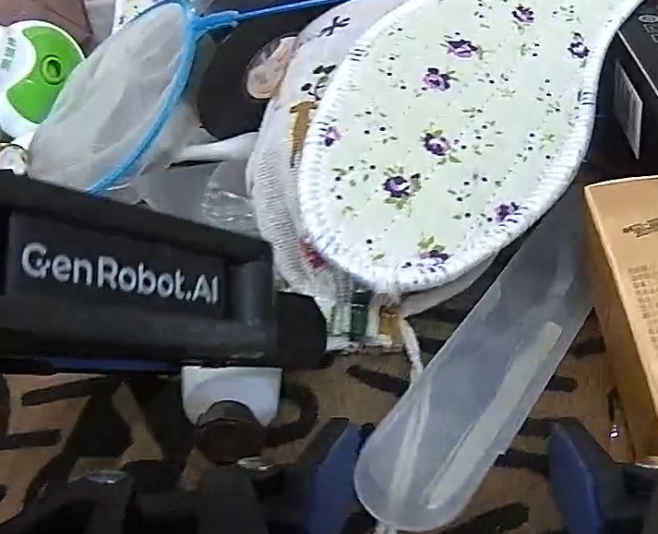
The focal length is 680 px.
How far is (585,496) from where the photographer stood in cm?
9.0

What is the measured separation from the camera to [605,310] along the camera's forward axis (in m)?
0.17

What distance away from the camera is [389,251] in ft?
0.55

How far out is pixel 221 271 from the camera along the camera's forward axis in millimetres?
106

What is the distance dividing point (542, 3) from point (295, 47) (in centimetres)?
8.7

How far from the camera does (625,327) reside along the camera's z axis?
0.485 ft

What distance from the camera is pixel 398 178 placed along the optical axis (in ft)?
0.58

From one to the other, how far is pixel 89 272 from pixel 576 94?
164 millimetres

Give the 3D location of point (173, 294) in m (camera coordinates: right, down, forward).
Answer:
(-0.022, 0.004, 0.097)

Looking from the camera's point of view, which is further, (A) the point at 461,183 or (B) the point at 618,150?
(B) the point at 618,150

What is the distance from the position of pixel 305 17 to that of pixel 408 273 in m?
0.13

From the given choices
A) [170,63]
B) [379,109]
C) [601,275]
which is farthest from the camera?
[170,63]

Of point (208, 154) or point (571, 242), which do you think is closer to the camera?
point (571, 242)

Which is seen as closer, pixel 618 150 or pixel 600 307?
pixel 600 307

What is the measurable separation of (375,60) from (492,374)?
9.9 centimetres

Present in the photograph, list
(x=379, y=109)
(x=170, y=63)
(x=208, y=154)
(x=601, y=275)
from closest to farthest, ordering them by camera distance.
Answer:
1. (x=601, y=275)
2. (x=379, y=109)
3. (x=170, y=63)
4. (x=208, y=154)

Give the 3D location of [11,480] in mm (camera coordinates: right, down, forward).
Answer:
(-95, 60, 179)

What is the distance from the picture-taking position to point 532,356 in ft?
0.55

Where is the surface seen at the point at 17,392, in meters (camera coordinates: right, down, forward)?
(-0.103, 0.040, 0.206)

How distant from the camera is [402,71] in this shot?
197mm

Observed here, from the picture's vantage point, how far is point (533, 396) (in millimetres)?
154

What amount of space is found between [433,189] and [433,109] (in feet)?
0.09

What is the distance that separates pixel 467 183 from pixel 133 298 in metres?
0.11
